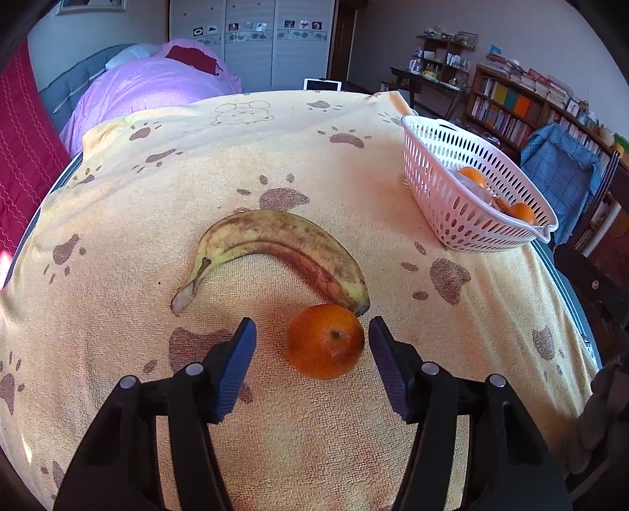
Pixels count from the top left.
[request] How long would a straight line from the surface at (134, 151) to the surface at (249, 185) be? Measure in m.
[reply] ~0.221 metres
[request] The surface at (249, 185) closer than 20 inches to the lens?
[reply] Yes
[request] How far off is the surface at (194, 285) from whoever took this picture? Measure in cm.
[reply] Estimated at 14.0 centimetres.
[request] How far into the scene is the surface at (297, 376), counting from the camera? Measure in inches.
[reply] Looks like 4.9 inches.
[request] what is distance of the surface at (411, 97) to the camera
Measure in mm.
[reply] 2510 millimetres or so.
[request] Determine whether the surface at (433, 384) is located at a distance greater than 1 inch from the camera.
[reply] Yes
